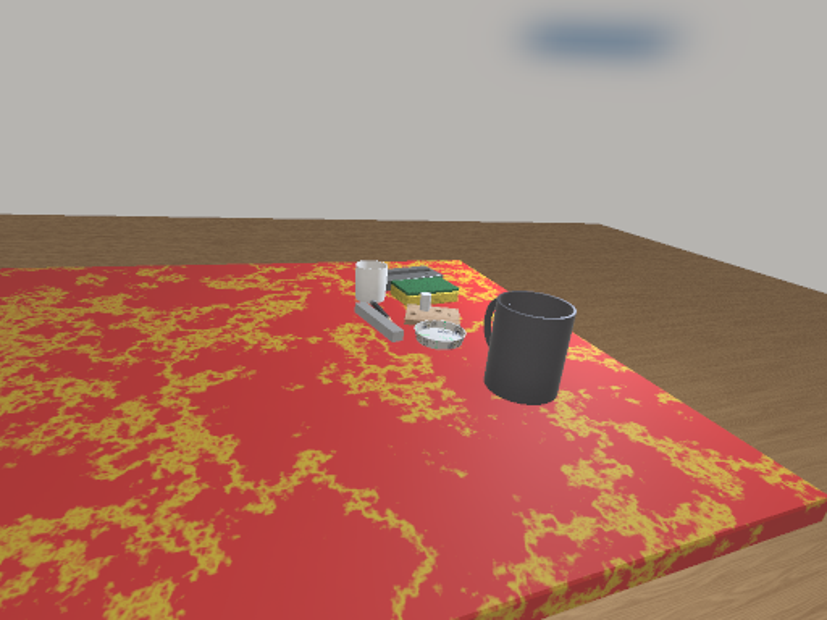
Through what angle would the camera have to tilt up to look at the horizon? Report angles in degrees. 21
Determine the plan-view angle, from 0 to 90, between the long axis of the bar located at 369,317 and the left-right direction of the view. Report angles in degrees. 57
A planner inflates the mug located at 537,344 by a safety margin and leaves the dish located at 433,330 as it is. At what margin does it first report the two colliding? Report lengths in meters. 0.04
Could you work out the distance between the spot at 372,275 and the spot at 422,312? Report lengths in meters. 0.11
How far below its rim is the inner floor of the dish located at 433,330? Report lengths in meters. 0.01
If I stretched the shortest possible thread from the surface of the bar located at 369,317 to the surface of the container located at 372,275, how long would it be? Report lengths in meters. 0.03
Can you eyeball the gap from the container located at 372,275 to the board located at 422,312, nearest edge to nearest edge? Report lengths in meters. 0.05
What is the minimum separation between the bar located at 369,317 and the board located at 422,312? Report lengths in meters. 0.03
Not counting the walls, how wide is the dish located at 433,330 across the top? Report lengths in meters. 0.07
